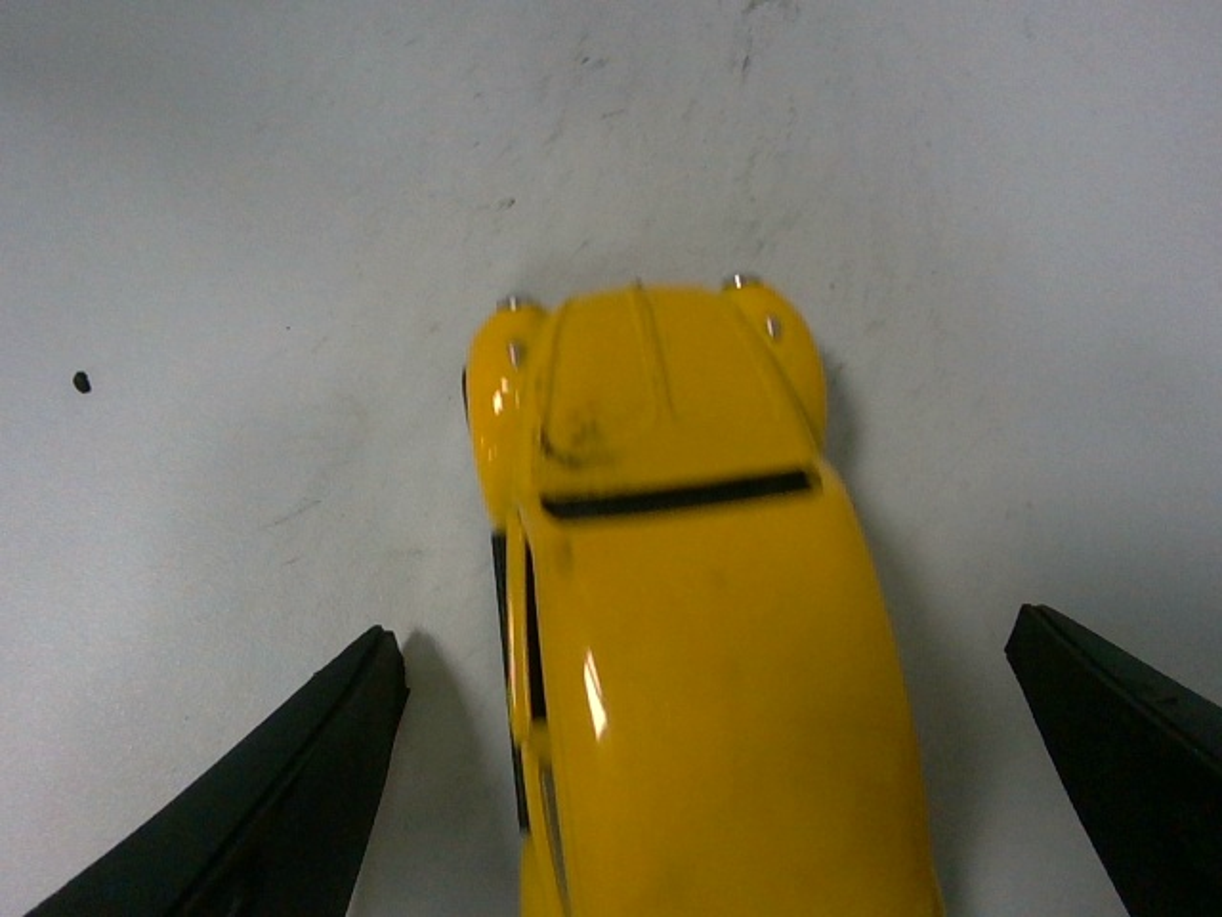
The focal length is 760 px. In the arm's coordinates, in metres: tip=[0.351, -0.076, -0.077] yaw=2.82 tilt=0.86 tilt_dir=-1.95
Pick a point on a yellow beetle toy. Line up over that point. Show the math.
Yellow beetle toy: at (690, 593)
Going straight down, the gripper lands at: (671, 638)
Gap right in the image ≈ -0.002 m
Gap up in the image ≈ 0.002 m
Image right, in the arm's axes = (cos(yaw), sin(yaw)) = (cos(2.82), sin(2.82)) = (-0.949, 0.316)
Image up, in the arm's axes = (-sin(yaw), cos(yaw)) = (-0.316, -0.949)
Move = gap right × image right + gap up × image up = -0.002 × (-0.949, 0.316) + 0.002 × (-0.316, -0.949) = (0.001, -0.003) m
Goal = tip + move = (0.351, -0.076) + (0.001, -0.003) = (0.352, -0.079) m
Length of the move = √(0.001² + (-0.003)²) = 0.003 m
Lined up before moving (within 0.02 m)? 0.003 < 0.02, so yes
